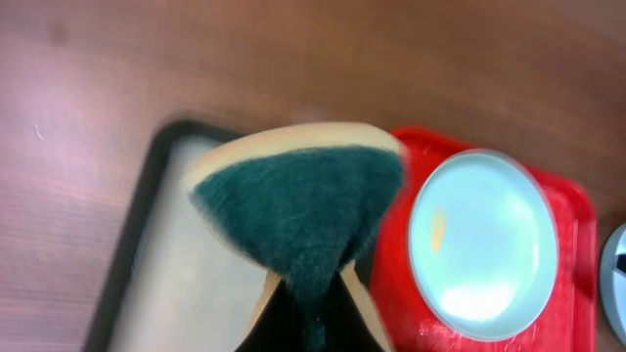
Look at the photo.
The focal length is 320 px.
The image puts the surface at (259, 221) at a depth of 7.7 cm.
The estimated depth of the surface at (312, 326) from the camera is 7.7 cm.
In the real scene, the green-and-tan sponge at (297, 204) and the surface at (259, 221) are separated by 1.0 cm, point to point.
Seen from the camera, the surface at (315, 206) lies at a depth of 7.8 cm.
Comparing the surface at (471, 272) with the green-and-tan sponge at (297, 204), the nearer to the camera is the green-and-tan sponge at (297, 204).
